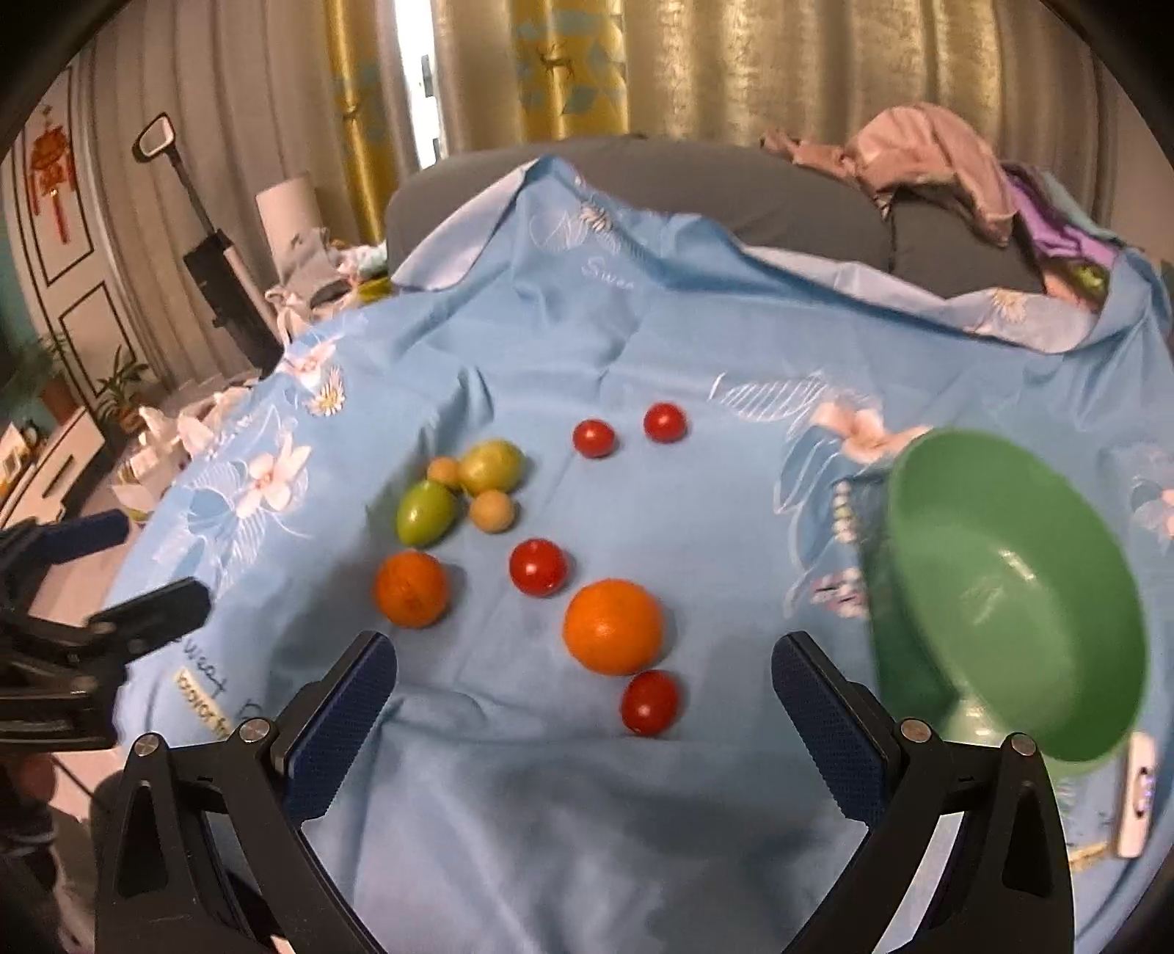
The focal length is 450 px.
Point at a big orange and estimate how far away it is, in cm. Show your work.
Pixel: (613, 627)
Edges: (563, 627), (662, 627)
Size in the image = 662 - 563 = 99 px
Physical size: about 4.3 cm
Depth = focal length * physical size / size in the image = 450 * 4.3 / 99 = 19.5 cm
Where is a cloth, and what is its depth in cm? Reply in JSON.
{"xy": [499, 816], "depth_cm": 13.7}
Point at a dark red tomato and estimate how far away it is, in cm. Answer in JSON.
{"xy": [650, 704], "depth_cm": 17.6}
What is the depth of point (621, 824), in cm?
14.0
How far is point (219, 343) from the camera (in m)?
1.32
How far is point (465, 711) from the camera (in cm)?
18.6
